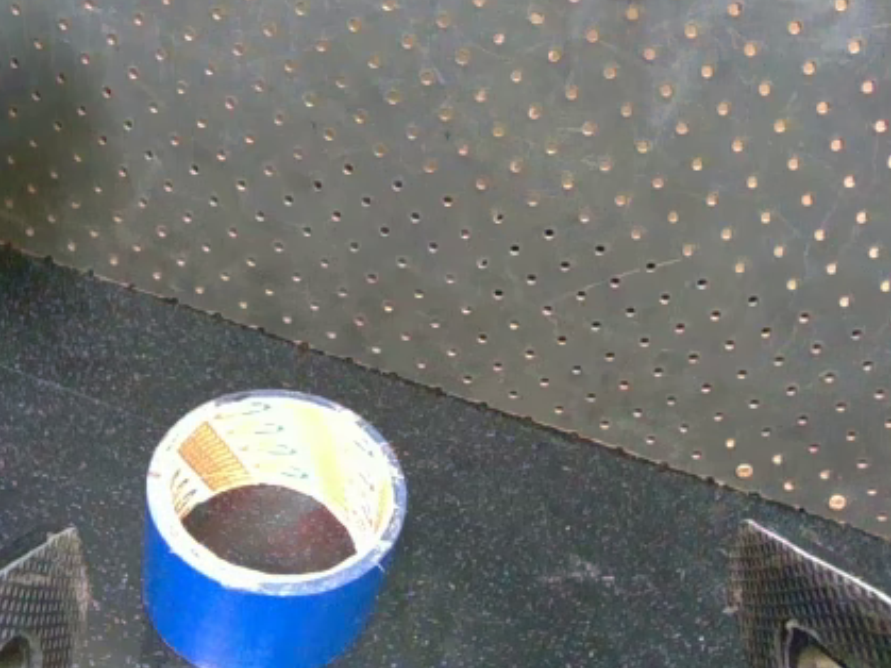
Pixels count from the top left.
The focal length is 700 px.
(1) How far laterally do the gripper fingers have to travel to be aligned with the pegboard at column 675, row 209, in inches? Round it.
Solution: right by 5 in
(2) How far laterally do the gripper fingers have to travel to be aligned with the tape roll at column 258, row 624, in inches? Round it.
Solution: left by 2 in
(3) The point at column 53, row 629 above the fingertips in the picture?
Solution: no
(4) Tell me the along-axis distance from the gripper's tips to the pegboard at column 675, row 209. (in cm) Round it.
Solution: 24 cm
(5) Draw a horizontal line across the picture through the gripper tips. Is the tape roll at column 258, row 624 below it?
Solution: yes
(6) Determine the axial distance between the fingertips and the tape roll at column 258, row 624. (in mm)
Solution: 69 mm
